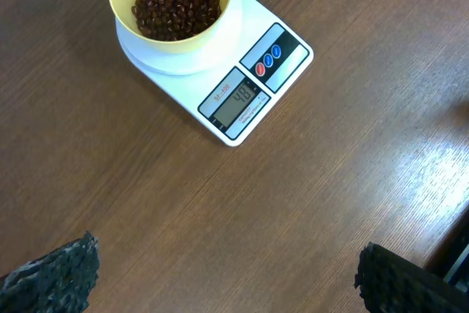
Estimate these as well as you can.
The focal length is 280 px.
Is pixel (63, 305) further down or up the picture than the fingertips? down
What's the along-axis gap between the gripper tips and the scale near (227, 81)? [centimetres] 25.4
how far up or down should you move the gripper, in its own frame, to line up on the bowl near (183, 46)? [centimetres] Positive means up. +4.8
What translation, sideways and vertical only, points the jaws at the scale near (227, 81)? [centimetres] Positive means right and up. (-0.5, +0.9)
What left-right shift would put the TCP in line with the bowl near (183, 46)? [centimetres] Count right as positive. -4.8
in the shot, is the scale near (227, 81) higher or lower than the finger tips higher
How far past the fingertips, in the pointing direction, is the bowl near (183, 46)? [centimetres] 22.3
